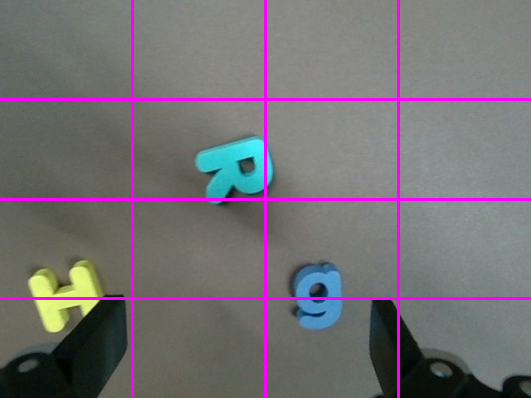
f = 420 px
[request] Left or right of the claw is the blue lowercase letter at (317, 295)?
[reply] right
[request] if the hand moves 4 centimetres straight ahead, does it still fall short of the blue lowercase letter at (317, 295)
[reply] yes
